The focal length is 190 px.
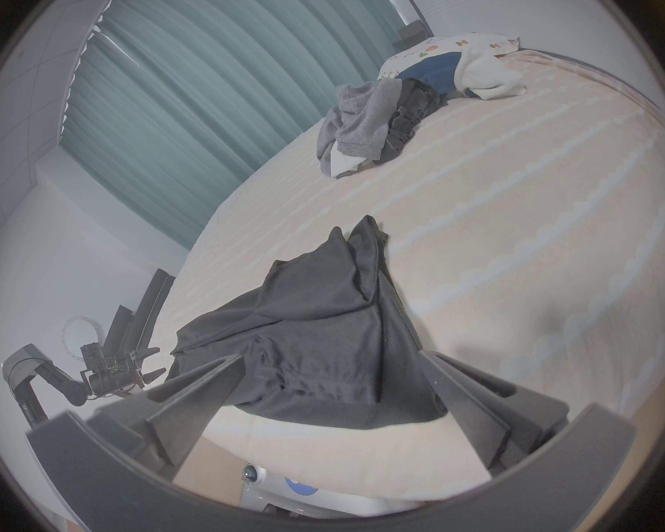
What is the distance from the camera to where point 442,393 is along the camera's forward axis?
0.068m

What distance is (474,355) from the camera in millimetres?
111

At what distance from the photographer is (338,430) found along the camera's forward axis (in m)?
0.134

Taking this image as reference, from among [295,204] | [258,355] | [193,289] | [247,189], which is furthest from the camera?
[247,189]

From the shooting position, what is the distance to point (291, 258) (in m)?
0.312

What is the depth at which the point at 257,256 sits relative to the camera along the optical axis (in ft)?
1.306

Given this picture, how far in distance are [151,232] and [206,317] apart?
258.7cm

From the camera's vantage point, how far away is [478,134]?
21.0 cm

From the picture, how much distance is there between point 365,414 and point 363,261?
0.142m

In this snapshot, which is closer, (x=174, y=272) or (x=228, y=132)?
(x=228, y=132)

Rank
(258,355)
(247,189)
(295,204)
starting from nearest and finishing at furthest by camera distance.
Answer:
(258,355)
(295,204)
(247,189)

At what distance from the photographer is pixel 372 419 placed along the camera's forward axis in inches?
4.69

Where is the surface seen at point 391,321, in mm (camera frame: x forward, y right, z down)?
(149, 48, 46)

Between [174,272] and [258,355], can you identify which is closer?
[258,355]

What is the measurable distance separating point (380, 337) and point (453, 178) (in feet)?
0.684

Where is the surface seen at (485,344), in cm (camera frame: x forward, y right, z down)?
(11.0, 11.1, 5.7)

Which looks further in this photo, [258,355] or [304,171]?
[304,171]

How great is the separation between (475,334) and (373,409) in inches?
3.72

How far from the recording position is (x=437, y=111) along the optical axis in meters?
0.308

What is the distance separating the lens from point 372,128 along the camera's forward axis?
0.273m

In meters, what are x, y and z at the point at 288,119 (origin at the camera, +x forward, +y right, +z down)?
(1.213, -0.332, -1.128)

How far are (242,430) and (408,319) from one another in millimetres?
247

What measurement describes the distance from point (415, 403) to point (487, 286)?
0.106 meters
